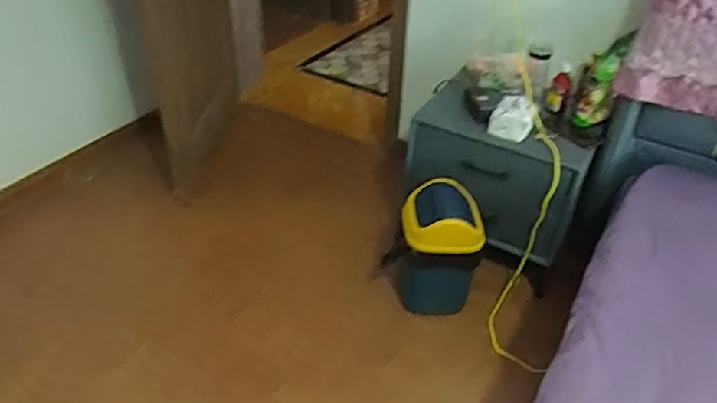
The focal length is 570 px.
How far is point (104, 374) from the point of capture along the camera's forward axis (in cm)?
147.4

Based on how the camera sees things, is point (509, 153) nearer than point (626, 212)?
No

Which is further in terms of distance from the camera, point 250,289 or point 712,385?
point 250,289

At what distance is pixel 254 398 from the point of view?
1.396 metres

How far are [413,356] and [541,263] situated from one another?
1.625 feet

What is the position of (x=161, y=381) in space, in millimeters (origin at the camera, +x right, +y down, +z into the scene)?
(-492, 448, 1431)

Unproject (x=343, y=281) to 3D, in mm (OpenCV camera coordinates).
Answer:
(-46, 247, 1773)

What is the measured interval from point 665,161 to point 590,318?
681 mm

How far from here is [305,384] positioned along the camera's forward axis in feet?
4.691

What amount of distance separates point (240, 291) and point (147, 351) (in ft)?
0.983

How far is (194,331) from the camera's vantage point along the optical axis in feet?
5.095

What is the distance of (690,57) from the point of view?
1441mm

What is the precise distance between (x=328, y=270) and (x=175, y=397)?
23.79 inches

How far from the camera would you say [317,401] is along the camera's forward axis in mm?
1402

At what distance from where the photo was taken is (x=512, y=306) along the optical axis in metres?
1.688

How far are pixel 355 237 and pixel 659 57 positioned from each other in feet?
3.419

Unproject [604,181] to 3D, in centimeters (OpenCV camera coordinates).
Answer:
(71.4, -5.7, 166.2)

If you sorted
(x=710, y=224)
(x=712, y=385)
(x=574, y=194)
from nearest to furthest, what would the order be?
(x=712, y=385) < (x=710, y=224) < (x=574, y=194)

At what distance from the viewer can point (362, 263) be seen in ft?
6.010

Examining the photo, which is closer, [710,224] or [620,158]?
[710,224]

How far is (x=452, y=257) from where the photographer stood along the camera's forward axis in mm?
1565

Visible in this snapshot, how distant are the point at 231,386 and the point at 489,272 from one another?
2.677 ft

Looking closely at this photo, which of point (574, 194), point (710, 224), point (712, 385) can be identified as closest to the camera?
point (712, 385)
